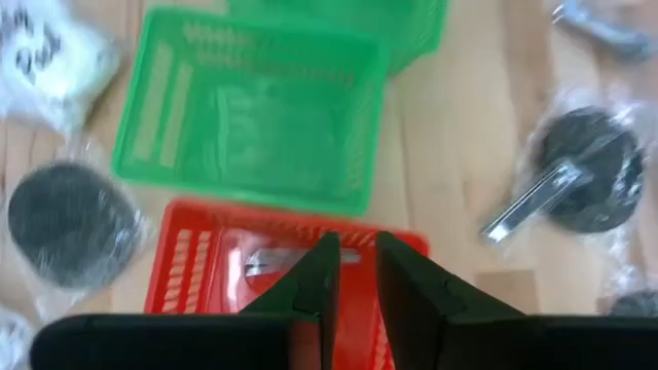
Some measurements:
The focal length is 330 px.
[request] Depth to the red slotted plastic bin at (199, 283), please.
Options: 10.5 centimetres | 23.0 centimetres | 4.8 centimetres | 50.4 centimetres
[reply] 23.0 centimetres
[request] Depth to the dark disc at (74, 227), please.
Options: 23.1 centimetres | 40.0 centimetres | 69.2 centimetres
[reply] 23.1 centimetres
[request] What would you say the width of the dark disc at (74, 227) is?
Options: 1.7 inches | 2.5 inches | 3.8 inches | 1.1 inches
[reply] 3.8 inches
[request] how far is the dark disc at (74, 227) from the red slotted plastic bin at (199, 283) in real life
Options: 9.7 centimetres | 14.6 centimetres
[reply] 9.7 centimetres
